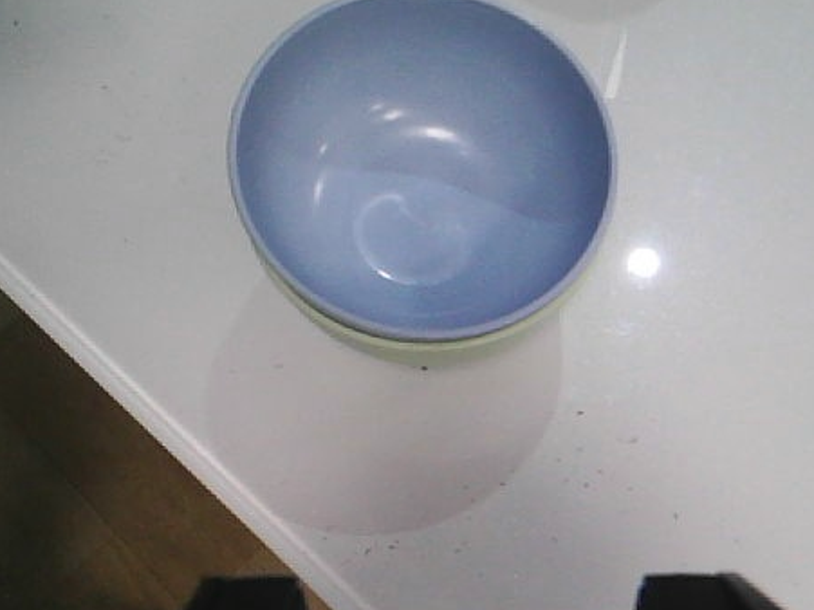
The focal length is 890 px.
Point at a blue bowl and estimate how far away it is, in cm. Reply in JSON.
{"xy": [423, 148], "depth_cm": 36.8}
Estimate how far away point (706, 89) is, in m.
0.415
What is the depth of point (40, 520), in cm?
107.1
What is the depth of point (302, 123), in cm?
33.9
